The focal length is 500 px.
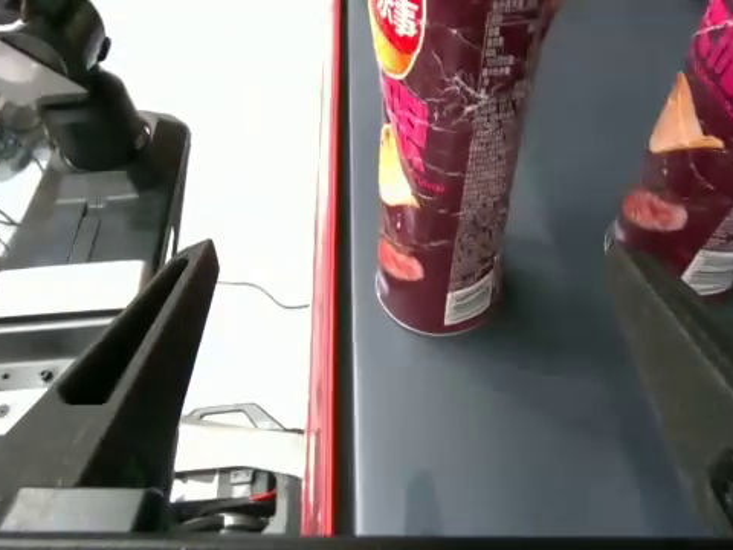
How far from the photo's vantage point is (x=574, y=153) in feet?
0.997

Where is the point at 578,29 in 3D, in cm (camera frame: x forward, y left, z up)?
(36.8, -15.6, 18.2)

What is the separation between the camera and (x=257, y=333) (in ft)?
4.459

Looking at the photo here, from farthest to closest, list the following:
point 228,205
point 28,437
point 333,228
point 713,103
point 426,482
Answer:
point 228,205, point 333,228, point 426,482, point 713,103, point 28,437

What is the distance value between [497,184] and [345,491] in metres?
0.147

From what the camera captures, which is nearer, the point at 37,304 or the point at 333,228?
the point at 333,228

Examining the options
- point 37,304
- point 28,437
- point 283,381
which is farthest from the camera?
point 283,381

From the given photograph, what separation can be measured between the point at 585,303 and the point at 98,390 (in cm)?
23.4

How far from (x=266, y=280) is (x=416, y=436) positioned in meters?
1.254

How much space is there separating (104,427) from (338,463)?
16.8cm

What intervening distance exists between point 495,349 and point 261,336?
115.8cm

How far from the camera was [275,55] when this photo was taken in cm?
204.2

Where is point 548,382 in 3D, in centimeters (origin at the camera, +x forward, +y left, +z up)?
(23.9, -8.7, -5.2)

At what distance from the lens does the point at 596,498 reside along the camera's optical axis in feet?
0.689

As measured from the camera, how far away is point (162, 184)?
50.6 centimetres

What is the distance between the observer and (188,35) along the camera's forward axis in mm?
2288

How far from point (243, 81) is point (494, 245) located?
6.592 ft

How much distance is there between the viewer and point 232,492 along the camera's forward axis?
0.940 m

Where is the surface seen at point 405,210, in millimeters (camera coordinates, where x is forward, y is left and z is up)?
(201, -15, 26)

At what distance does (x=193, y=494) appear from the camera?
945 mm

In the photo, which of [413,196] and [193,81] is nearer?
[413,196]

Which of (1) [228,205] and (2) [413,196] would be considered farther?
(1) [228,205]

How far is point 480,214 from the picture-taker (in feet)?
0.651
